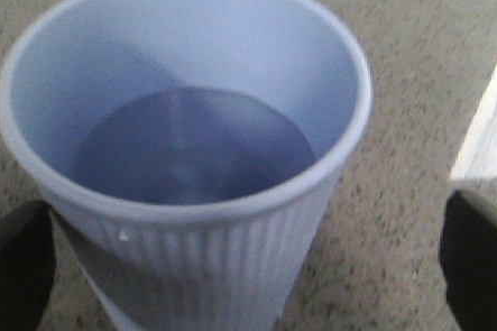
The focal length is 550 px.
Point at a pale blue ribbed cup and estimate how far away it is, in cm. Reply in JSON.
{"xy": [189, 166], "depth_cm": 16.4}
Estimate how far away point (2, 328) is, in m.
0.096
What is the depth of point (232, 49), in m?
0.156
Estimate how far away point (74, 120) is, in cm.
14.3
